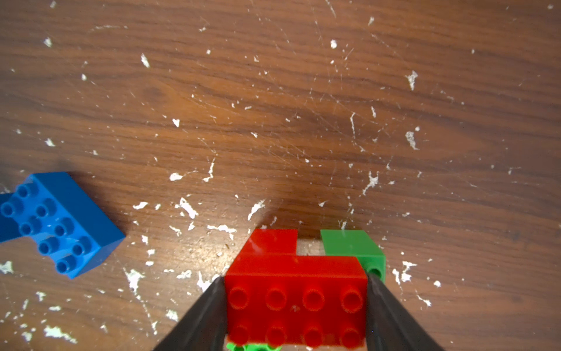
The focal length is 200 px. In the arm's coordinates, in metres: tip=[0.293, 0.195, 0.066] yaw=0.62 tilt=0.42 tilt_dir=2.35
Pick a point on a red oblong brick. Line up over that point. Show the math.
Red oblong brick: at (296, 299)
Going straight down, the gripper lands at: (290, 289)
Error right in the image ≈ 0.003 m
Error up in the image ≈ 0.002 m
Image right, in the arm's axes = (cos(yaw), sin(yaw)) = (cos(0.62), sin(0.62)) = (0.814, 0.581)
Image up, in the arm's axes = (-sin(yaw), cos(yaw)) = (-0.581, 0.814)
Move = error right · image right + error up · image up = 0.003 · (0.814, 0.581) + 0.002 · (-0.581, 0.814) = (0.001, 0.003) m
Goal = tip + move = (0.293, 0.195) + (0.001, 0.003) = (0.294, 0.198) m
Distance to move = √(0.001² + 0.003²) = 0.003 m
Lined up before the move (within 0.02 m)? 0.003 < 0.02, so yes
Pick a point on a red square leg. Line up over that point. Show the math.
Red square leg: at (270, 241)
Going straight down, the gripper lands at: (290, 289)
Error right in the image ≈ -0.014 m
Error up in the image ≈ 0.013 m
Image right, in the arm's axes = (cos(yaw), sin(yaw)) = (cos(0.62), sin(0.62)) = (0.814, 0.581)
Image up, in the arm's axes = (-sin(yaw), cos(yaw)) = (-0.581, 0.814)
Move = error right · image right + error up · image up = -0.014 · (0.814, 0.581) + 0.013 · (-0.581, 0.814) = (-0.019, 0.002) m
Goal = tip + move = (0.293, 0.195) + (-0.019, 0.002) = (0.274, 0.197) m
Distance to move = √((-0.019)² + 0.002²) = 0.019 m
Lined up before the move (within 0.02 m)? 0.019 < 0.02, so yes
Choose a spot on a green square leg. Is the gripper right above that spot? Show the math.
Green square leg: at (352, 246)
Going straight down, the gripper lands at: (290, 289)
Error right in the image ≈ 0.035 m
Error up in the image ≈ 0.012 m
Image right, in the arm's axes = (cos(yaw), sin(yaw)) = (cos(0.62), sin(0.62)) = (0.814, 0.581)
Image up, in the arm's axes = (-sin(yaw), cos(yaw)) = (-0.581, 0.814)
Move = error right · image right + error up · image up = 0.035 · (0.814, 0.581) + 0.012 · (-0.581, 0.814) = (0.022, 0.030) m
Goal = tip + move = (0.293, 0.195) + (0.022, 0.030) = (0.315, 0.225) m
Distance to move = √(0.022² + 0.030²) = 0.037 m
Lined up (within 0.02 m)? 0.037 ≥ 0.02, so no
